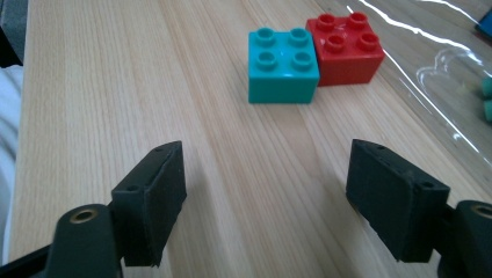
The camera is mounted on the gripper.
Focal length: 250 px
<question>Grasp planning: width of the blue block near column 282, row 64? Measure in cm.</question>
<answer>about 3.1 centimetres</answer>
